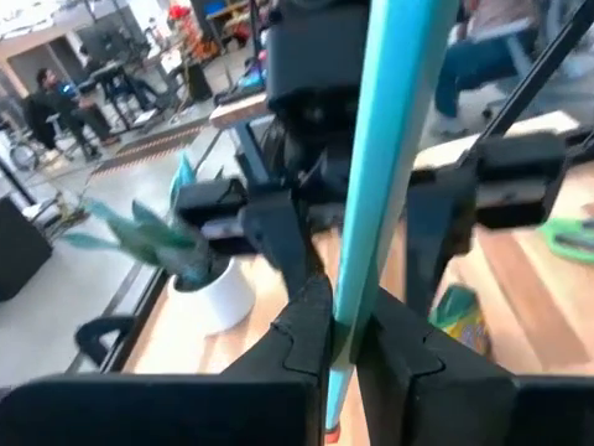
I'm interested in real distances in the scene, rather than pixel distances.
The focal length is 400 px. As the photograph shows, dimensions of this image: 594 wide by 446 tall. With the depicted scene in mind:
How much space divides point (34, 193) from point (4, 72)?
149.1cm

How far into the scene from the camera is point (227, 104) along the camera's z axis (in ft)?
6.29

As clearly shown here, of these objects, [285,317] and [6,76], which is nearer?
[285,317]

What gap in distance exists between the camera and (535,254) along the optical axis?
1.541 ft

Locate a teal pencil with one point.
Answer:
(389, 148)

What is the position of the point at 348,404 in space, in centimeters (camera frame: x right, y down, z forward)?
(5.2, 18.3, 40.0)

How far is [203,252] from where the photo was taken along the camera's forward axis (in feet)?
1.71

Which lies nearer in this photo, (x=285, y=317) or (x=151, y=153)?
(x=285, y=317)

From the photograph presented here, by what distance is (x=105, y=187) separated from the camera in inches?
187.45

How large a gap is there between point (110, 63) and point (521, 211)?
19.948 feet

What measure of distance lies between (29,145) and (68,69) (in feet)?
3.56

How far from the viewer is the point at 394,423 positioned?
6.7 centimetres

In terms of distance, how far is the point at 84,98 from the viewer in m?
5.37

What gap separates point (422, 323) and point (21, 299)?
12.823ft

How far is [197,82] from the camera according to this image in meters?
5.72

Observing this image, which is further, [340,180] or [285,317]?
[340,180]

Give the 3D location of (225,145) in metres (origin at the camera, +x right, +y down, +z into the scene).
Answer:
(-0.782, -0.853, 4.467)

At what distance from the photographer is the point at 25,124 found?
16.462 feet
